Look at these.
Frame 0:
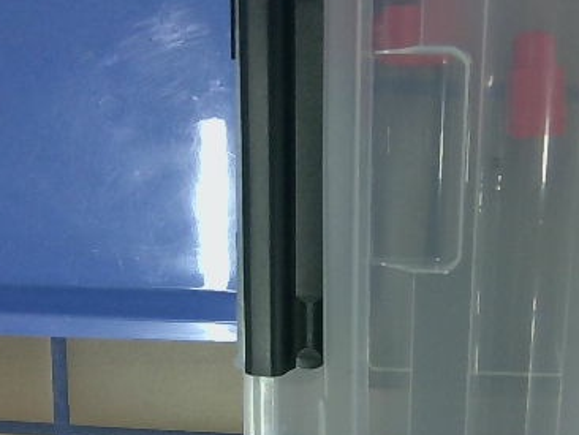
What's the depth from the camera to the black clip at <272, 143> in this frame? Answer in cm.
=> approx. 27.2 cm
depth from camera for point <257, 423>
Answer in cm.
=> approx. 29.6 cm
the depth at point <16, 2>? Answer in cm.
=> approx. 45.1 cm
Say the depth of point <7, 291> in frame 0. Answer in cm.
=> approx. 47.8 cm
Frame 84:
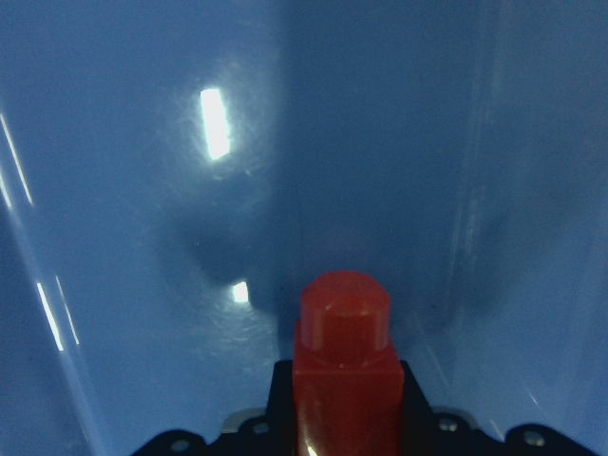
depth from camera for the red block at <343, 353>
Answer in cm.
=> approx. 12.2 cm
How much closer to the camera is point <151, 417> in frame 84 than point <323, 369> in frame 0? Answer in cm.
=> 12.1 cm
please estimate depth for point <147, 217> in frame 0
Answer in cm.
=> approx. 46.5 cm
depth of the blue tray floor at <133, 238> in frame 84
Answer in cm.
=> approx. 13.7 cm
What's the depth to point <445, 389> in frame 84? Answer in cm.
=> approx. 14.0 cm
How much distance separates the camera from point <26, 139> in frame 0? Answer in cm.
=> approx. 46.5 cm
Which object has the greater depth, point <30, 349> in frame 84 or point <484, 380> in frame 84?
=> point <484, 380> in frame 84
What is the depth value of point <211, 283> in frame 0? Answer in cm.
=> approx. 46.8 cm
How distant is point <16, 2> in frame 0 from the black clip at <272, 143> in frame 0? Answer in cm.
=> approx. 25.4 cm
